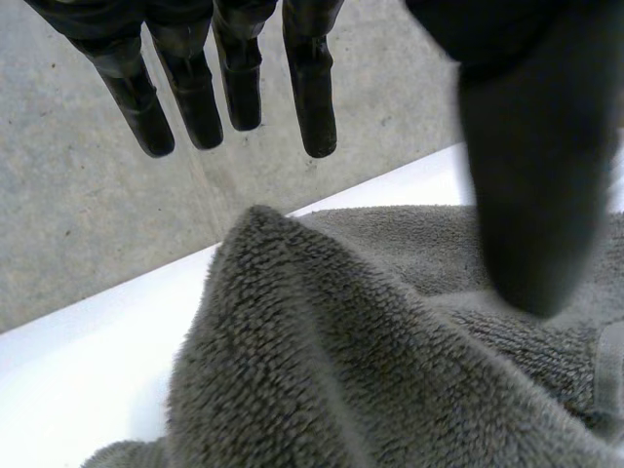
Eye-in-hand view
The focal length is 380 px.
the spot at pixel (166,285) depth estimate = 21.0 inches
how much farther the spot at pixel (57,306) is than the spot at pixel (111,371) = 7.7 inches
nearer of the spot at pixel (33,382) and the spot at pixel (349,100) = the spot at pixel (33,382)
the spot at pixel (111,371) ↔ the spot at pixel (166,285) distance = 7.3 inches
